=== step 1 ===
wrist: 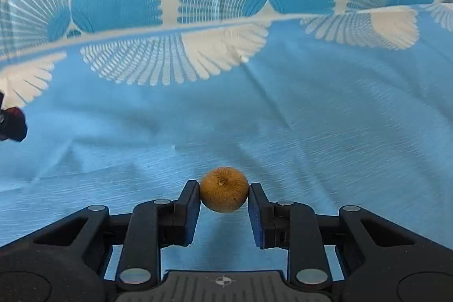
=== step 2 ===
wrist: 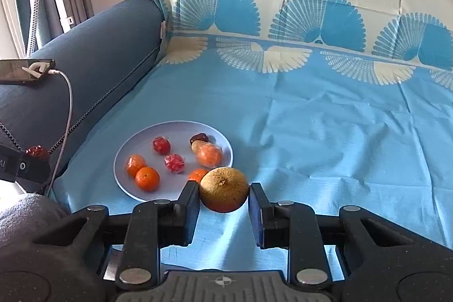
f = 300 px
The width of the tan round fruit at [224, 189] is 2.1 centimetres.
